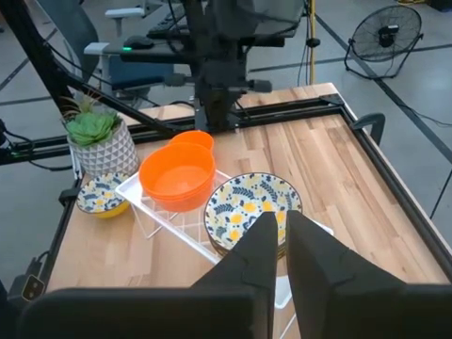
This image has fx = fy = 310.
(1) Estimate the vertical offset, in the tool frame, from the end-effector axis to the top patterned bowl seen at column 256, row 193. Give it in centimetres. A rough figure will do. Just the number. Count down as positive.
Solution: 12
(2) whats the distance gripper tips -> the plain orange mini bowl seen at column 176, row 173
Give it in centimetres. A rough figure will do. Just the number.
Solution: 44
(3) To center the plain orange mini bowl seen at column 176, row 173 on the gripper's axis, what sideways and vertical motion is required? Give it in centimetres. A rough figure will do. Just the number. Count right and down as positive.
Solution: (-14, 13)
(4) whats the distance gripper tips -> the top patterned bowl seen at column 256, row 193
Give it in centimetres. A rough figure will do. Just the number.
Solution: 32
